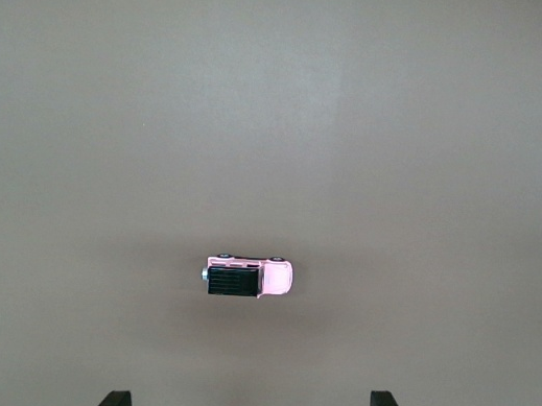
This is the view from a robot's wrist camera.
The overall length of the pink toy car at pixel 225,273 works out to 13.2 cm.
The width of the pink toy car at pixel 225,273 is 5.6 cm.
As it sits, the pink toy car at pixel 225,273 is 4.9 cm tall.
